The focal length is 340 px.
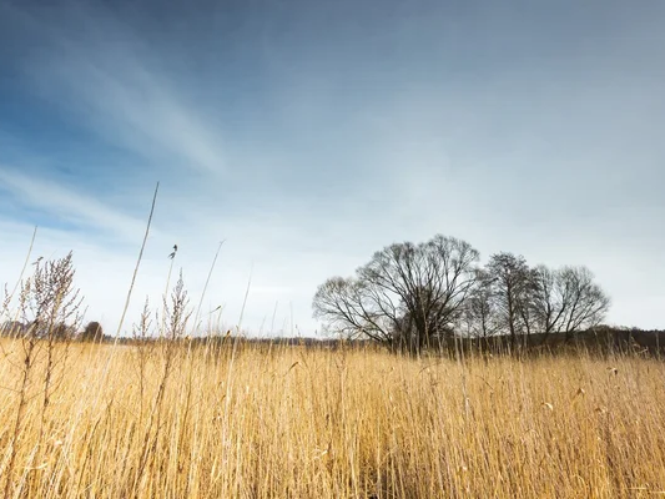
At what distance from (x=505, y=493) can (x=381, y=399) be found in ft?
7.47

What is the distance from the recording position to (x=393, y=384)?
4.62 meters

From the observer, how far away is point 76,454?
6.87 feet

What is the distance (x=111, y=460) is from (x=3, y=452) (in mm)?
1019

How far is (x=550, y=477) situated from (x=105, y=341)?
3.93m

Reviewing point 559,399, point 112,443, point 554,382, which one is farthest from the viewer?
point 554,382

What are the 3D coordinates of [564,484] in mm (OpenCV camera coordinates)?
(1341, 1367, 2009)

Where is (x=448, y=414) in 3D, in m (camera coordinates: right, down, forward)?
(0.86, 1.23, 2.55)

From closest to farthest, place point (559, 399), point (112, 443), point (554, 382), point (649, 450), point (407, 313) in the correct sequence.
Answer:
point (112, 443) < point (649, 450) < point (559, 399) < point (554, 382) < point (407, 313)

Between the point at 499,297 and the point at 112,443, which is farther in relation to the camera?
the point at 499,297

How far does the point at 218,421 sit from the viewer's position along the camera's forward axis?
8.28 ft

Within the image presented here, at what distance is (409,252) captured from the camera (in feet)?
86.9

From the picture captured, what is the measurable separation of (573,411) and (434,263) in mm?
23994

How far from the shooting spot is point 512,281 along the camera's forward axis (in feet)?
74.7

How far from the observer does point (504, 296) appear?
2328 cm

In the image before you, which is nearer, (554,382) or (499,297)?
(554,382)

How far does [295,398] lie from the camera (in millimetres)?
3261

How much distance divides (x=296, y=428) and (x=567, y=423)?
219 cm

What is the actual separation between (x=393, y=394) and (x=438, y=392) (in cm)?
215

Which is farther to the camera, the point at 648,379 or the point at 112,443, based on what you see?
the point at 648,379

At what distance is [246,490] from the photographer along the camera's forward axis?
2.16 meters

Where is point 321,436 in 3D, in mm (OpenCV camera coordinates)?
(-105, 1749, 3199)

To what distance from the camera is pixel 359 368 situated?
5.57 metres
